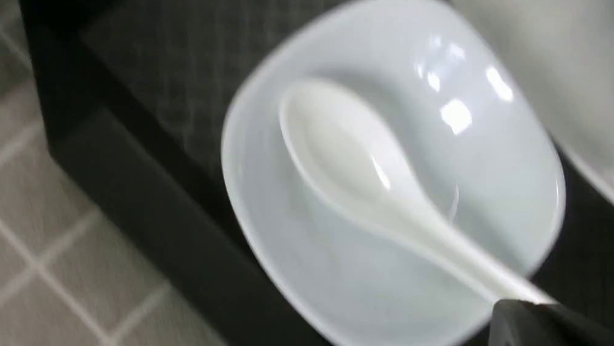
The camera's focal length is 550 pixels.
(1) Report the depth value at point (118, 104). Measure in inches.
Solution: 8.1 in
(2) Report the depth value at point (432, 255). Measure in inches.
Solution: 8.5 in
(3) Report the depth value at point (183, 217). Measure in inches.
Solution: 7.6 in
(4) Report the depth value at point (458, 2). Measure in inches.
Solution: 9.9 in
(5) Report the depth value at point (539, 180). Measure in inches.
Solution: 8.9 in
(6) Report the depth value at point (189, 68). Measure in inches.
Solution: 9.0 in
